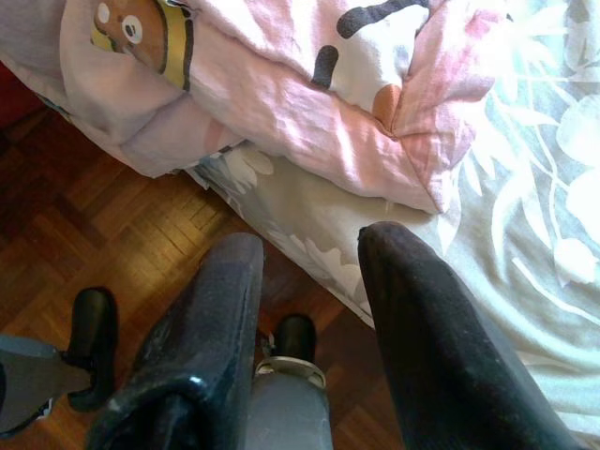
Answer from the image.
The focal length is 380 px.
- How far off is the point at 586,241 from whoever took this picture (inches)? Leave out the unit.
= 9.6
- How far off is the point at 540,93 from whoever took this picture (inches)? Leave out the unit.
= 9.8
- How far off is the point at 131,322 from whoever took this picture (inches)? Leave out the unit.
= 26.7
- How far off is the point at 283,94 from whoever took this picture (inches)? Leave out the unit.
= 8.3
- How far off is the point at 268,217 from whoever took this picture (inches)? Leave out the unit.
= 12.6
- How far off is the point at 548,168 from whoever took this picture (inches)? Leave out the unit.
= 9.7
